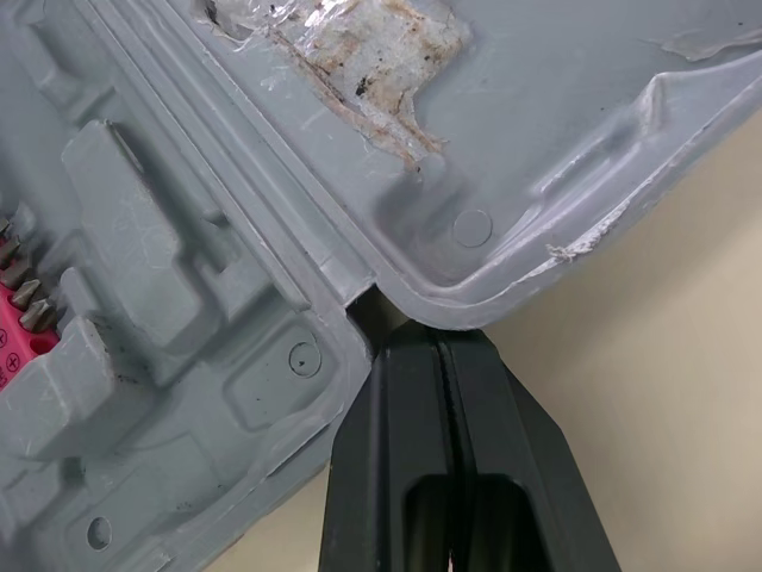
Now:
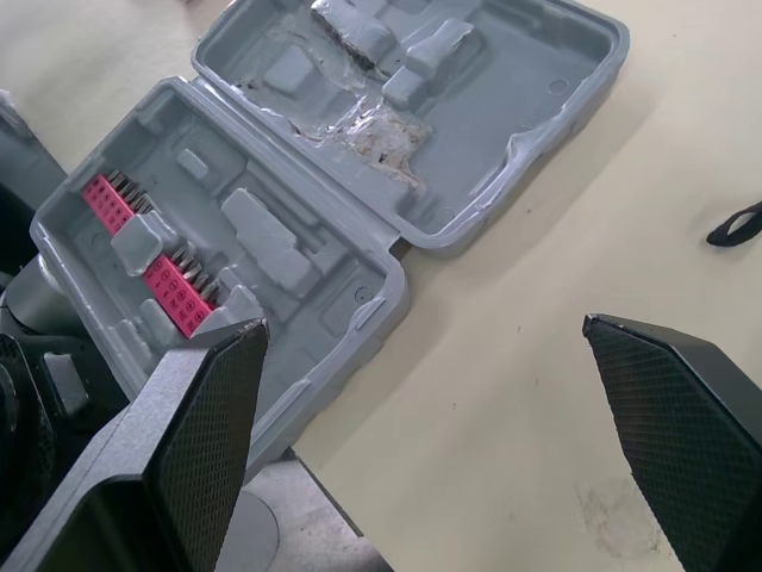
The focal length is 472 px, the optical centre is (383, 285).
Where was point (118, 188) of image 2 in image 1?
out of view
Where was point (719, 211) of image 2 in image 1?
out of view
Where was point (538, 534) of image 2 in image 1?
out of view
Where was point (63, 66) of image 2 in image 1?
out of view
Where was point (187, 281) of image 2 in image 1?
moved
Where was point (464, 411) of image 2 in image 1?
out of view
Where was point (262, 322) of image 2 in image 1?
on the gripper
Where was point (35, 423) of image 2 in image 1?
out of view
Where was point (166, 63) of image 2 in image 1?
out of view
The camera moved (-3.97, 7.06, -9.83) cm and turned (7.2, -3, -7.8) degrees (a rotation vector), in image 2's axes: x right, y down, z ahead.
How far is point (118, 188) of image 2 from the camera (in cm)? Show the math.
Match in image 1: out of view, so can't triangulate
Depth ≈ 25.0 cm
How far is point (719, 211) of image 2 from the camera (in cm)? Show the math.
Match in image 1: out of view, so can't triangulate
Depth ≈ 16.8 cm
